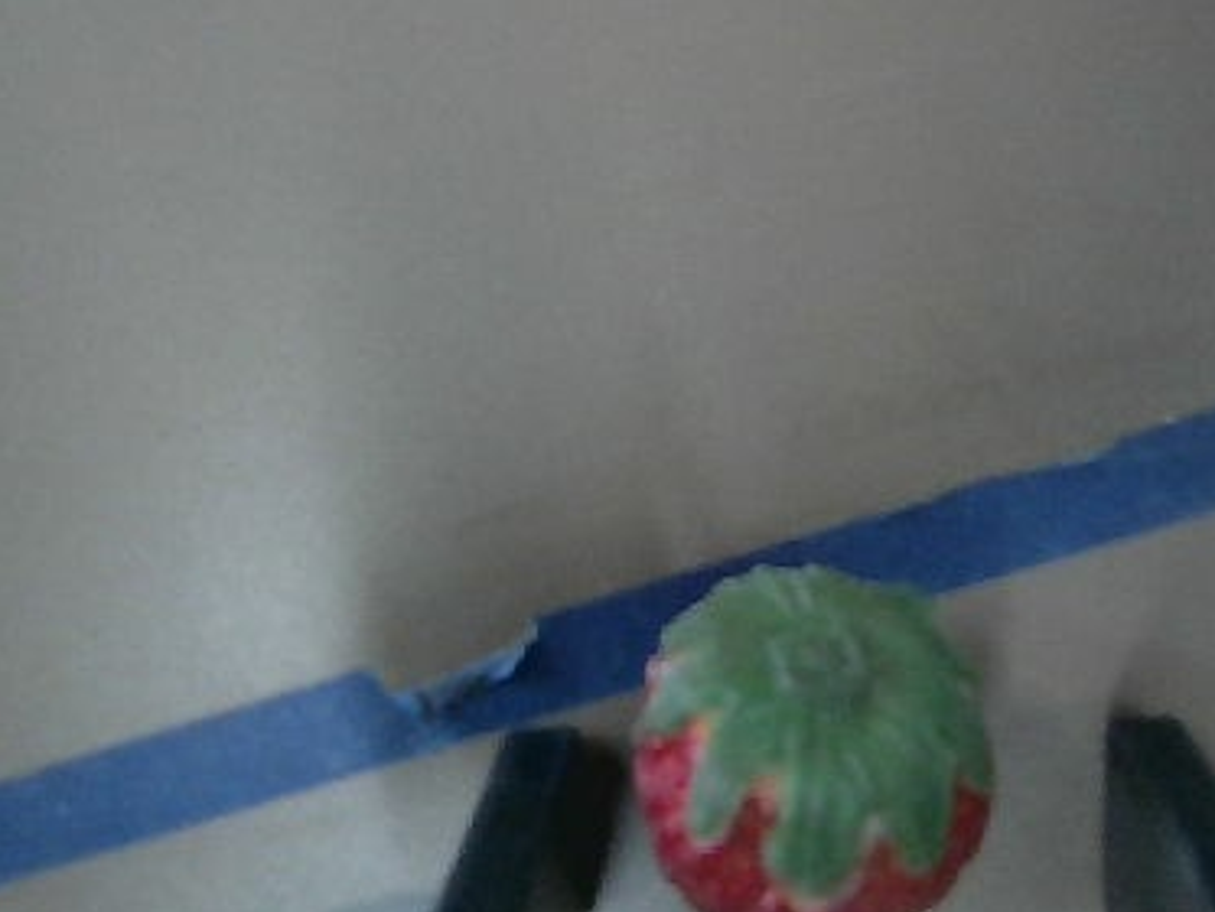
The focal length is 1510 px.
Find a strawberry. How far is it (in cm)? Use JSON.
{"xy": [812, 757], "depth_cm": 12.2}
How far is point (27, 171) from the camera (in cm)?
14.3
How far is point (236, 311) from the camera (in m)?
0.144
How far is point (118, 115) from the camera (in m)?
0.143
